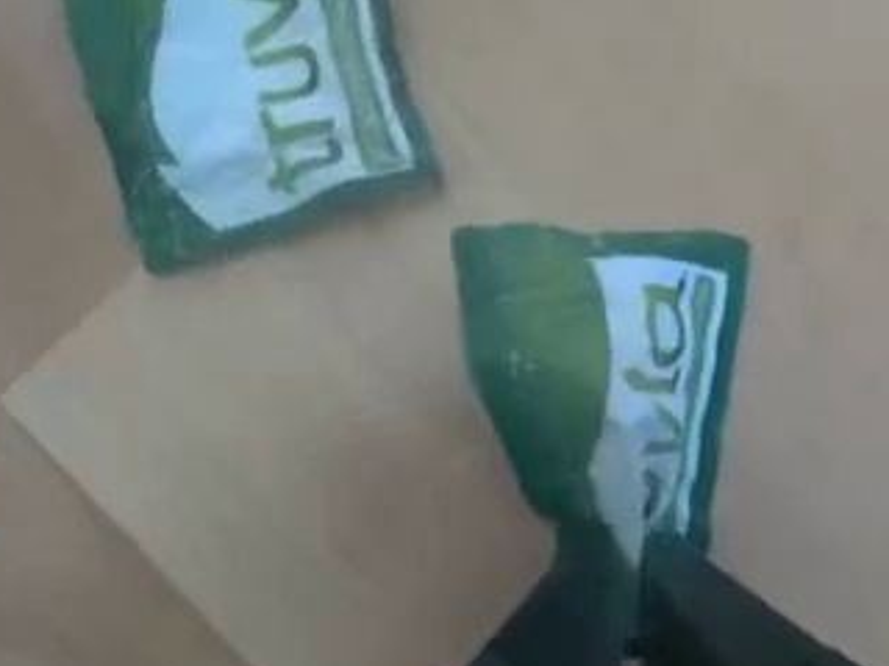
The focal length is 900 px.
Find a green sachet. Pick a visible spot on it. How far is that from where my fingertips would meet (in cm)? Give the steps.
Where the fingertips would meet: pixel (624, 602), depth ≈ 10.9 cm
Green sachet: pixel (256, 120), depth ≈ 9.2 cm
Forward = object depth - fingertip depth = 9.2 - 10.9 = -1.7 cm
Right of the fingertips ≈ -3.9 cm
Down from the fingertips ≈ -5.2 cm
Distance = sqrt(forward^2 + right^2 + down^2) = sqrt((-1.7)^2 + (-3.9)^2 + (-5.2)^2) = 6.7 cm
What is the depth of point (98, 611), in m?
0.10
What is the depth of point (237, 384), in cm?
9.7
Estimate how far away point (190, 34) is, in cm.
9.4
